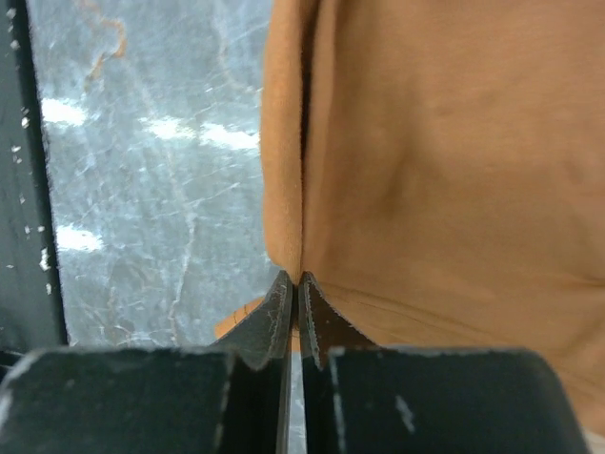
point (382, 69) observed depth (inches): 5.3
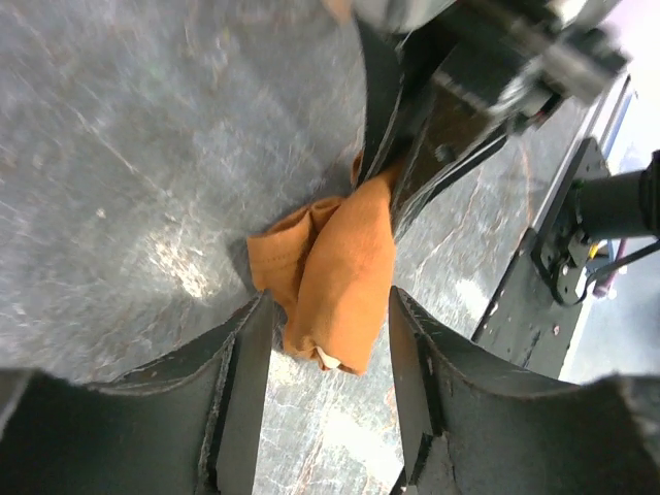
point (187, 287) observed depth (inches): 7.0
